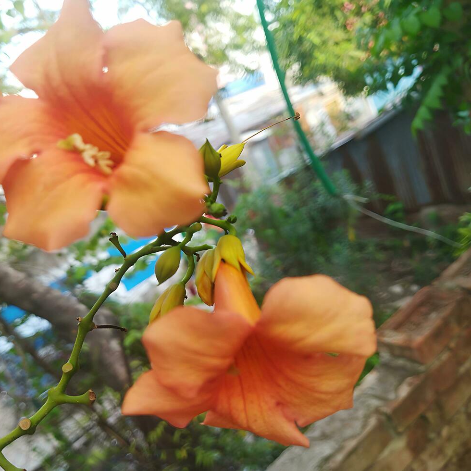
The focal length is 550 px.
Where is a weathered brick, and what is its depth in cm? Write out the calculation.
Position in the image: (425, 324)
Edges: (382, 350), (465, 297)
Size in the image = √((465 − 382)² + (350 − 297)²) = 98 px
True size ≈ 21.2 cm
Depth = focal length × true size ÷ size in the image = 550 × 21.2 ÷ 98 = 119.0 cm
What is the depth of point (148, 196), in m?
0.35
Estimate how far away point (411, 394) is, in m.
1.09
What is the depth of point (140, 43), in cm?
37.6
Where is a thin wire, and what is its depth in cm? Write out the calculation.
Position in the image: (396, 224)
Edges: (343, 197), (461, 246)
Size in the image = √((461 − 343)² + (246 − 197)²) = 128 px
True size ≈ 50.8 cm
Depth = focal length × true size ÷ size in the image = 550 × 50.8 ÷ 128 = 218.3 cm
